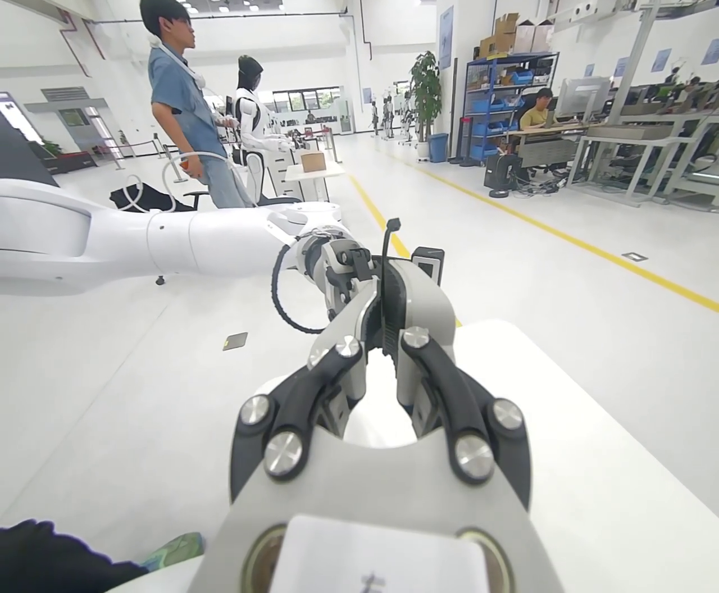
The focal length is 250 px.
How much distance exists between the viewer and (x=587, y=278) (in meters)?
1.816

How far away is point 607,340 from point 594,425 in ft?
4.252

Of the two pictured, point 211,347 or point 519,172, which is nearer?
point 211,347

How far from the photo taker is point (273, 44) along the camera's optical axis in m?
5.421

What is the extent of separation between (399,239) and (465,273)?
2.761ft

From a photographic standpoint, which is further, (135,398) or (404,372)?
(135,398)

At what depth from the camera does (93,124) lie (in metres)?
4.940

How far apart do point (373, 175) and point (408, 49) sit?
3.612 m

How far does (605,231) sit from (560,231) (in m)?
0.368

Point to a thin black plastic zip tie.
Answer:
(393,224)

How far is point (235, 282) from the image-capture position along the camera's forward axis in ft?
7.069

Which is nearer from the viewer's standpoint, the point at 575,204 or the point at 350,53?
the point at 575,204

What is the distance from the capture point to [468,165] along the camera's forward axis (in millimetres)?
4834

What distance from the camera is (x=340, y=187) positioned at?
4323mm

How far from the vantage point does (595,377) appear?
3.922 ft

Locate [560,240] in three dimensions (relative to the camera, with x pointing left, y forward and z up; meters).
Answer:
(-1.645, 2.285, 0.340)

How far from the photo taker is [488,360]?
1.730 ft

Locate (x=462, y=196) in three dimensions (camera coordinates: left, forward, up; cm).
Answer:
(-113.0, 349.1, 112.5)
